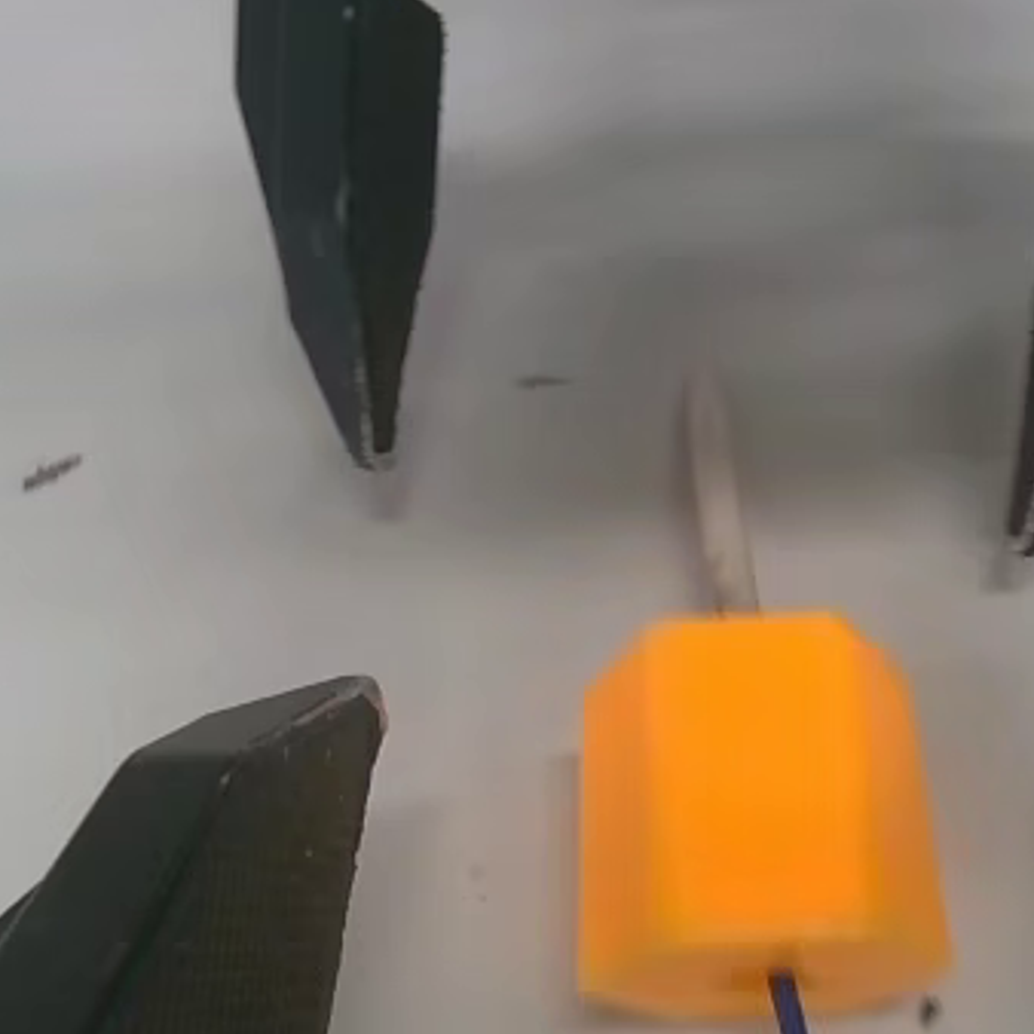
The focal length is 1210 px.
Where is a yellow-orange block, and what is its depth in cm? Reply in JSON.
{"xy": [754, 784], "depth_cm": 9.5}
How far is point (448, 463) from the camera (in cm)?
14.6
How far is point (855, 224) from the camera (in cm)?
16.3
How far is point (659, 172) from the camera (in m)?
0.170
